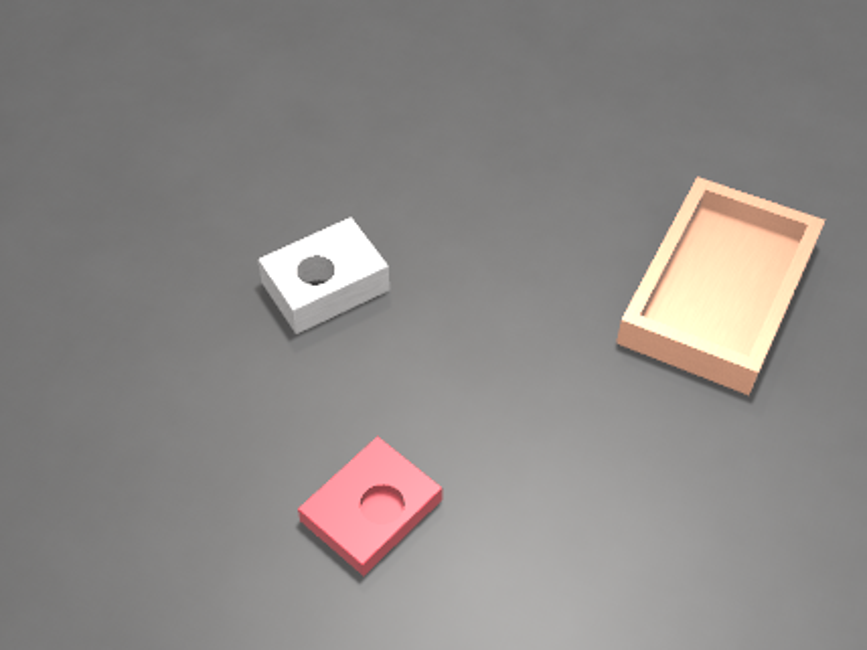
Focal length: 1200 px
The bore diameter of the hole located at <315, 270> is 0.024 m.
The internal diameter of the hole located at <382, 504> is 0.025 m.
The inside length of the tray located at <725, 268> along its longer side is 0.116 m.
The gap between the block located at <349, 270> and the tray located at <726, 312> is 0.148 m.
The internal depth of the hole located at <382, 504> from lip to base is 0.008 m.
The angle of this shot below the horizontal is 53°.
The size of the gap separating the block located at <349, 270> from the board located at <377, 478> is 0.100 m.
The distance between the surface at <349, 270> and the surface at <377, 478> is 0.147 m.
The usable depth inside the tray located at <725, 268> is 0.016 m.
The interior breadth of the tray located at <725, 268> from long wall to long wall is 0.068 m.
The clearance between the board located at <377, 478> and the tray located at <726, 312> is 0.156 m.
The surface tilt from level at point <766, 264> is 0°.
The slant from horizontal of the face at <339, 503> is 0°.
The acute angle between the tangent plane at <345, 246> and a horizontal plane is 0°.
